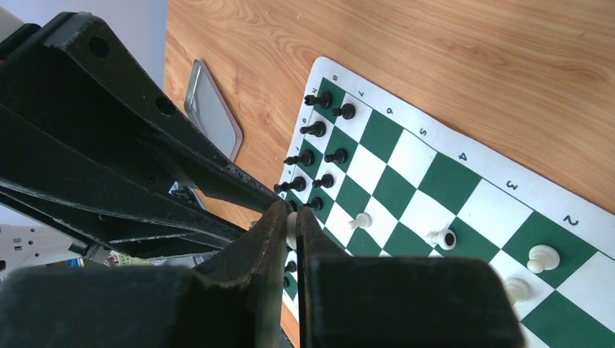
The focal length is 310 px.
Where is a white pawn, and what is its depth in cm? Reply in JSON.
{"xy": [543, 261], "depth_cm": 19.6}
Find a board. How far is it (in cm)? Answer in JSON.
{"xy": [421, 177], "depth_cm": 25.9}
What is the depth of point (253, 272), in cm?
7.3
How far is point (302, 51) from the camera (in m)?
0.351
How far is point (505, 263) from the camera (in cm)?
22.0
